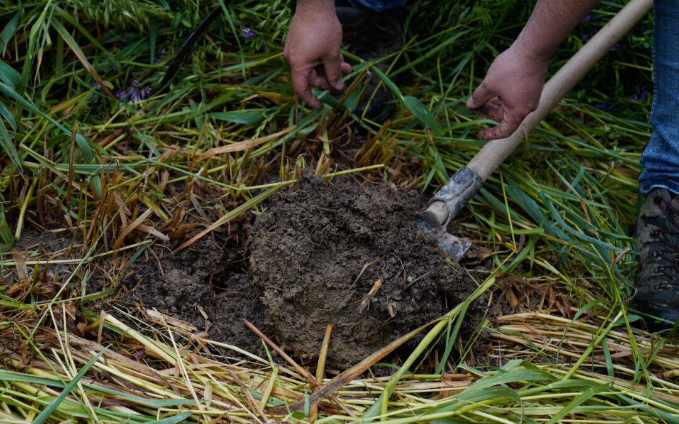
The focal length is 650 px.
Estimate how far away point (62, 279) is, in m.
0.73
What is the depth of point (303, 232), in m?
0.74
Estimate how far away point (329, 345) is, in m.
0.71
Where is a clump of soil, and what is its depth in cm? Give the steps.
Position in the image: (334, 264)
Edges: (251, 249), (468, 294)
Size in the image = √((468 - 251)² + (294 - 249)²) = 222 px
Actual size ≈ 25.0 cm
Distance = focal length · actual size / size in the image = 650 · 25.0 / 222 = 73.2 cm
